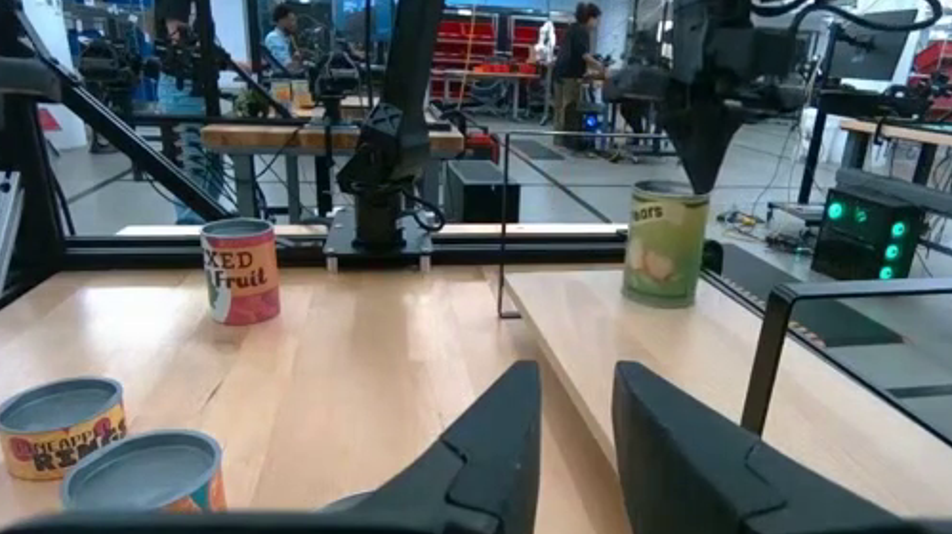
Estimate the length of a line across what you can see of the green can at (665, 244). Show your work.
True size ≈ 6.5 cm
Edges: (627, 240), (701, 248)
Size in the image = √((701 - 627)² + (248 - 240)²) = 74 px
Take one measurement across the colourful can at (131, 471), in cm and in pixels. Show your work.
True size ≈ 6.4 cm
Edges: (73, 471), (220, 471)
Size in the image = 220 - 73 = 147 px
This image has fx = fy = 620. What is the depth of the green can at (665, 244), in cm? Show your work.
Depth = focal length · true size / size in the image = 620 · 6.5 / 74 = 54.5 cm
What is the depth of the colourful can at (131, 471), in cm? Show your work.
Depth = focal length · true size / size in the image = 620 · 6.4 / 147 = 27.0 cm
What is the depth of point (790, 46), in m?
0.477
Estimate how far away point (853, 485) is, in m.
0.313
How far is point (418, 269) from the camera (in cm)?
73.4
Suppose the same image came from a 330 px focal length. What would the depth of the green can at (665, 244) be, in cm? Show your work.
Depth = focal length · true size / size in the image = 330 · 6.5 / 74 = 29.0 cm
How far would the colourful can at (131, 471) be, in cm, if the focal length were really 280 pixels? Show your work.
Depth = focal length · true size / size in the image = 280 · 6.4 / 147 = 12.2 cm
